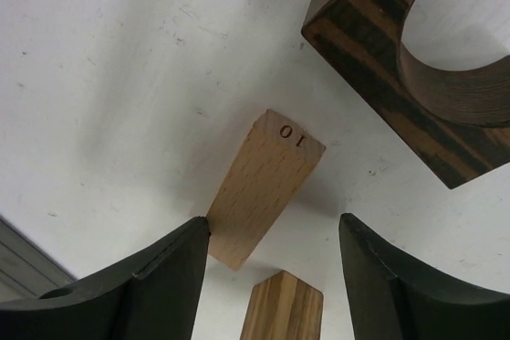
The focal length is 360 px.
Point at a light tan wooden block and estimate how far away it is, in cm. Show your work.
Location: (277, 157)
Edges: (229, 172), (282, 210)
Size in the image = sqrt((282 - 229)**2 + (210 - 172)**2) = 65 px
True size ~ 2.4 cm
Distance = focal length * true size / size in the image = 360 * 2.4 / 65 = 13.3 cm
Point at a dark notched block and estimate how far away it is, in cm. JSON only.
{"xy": [468, 122], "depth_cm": 8.5}
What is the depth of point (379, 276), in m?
0.087
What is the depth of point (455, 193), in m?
0.137
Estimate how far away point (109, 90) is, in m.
0.129
